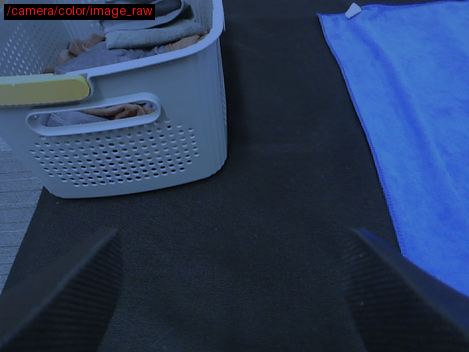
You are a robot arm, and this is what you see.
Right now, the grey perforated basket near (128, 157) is 0.297 m from the gripper tips.
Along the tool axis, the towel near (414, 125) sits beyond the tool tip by 0.366 m.
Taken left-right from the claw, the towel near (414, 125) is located 0.247 m right.
